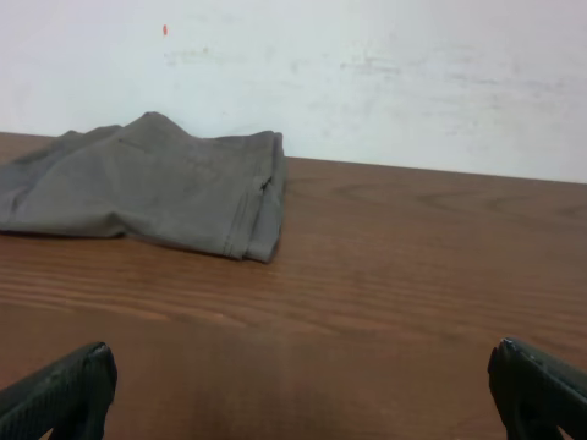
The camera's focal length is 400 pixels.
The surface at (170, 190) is 1.8 in above the table.
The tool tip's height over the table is 6.5 in.
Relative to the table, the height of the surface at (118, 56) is 5.0 in.
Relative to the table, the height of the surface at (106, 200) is 1.7 in.
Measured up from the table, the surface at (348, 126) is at 2.3 in.
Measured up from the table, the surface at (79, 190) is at 1.9 in.
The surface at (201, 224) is 1.3 in above the table.
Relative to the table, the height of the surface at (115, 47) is 5.5 in.
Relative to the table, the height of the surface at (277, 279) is 0.0 in.
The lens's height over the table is 9.6 in.
